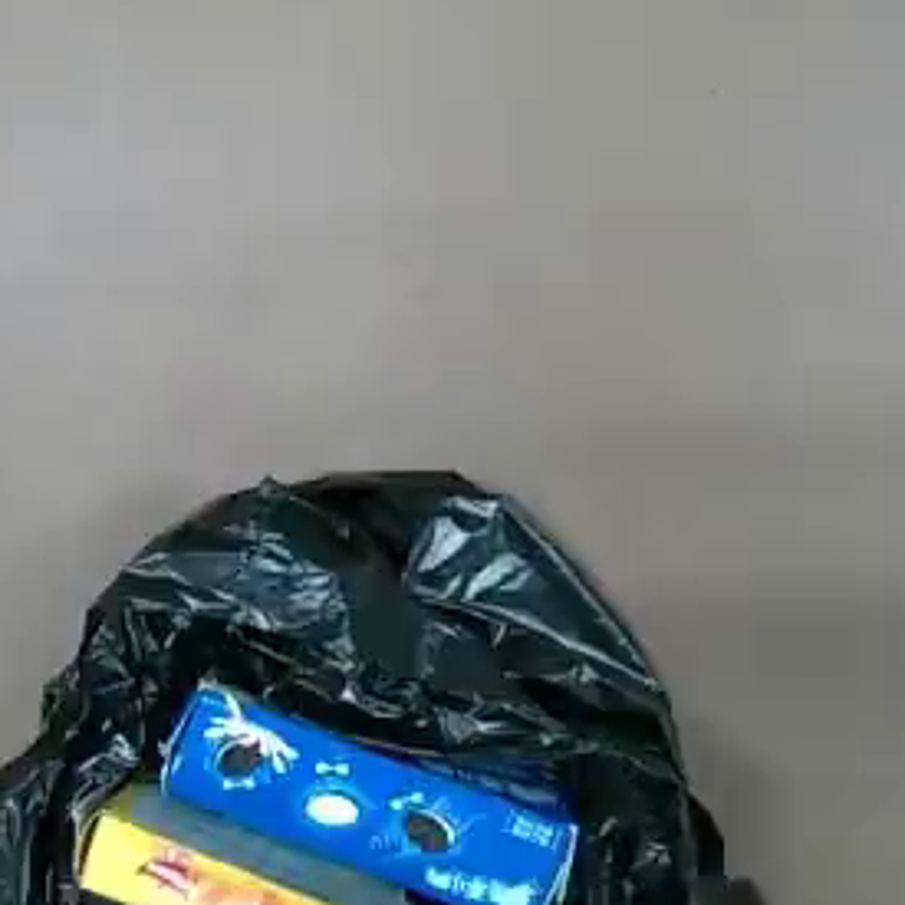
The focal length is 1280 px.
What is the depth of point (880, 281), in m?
0.570
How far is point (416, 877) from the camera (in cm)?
55.4
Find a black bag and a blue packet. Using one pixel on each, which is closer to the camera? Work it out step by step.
Black bag: pixel (393, 607), depth ≈ 49.6 cm
Blue packet: pixel (488, 853), depth ≈ 55.1 cm
Comparison: 49.6 < 55.1
Answer: black bag
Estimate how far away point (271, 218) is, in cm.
57.8
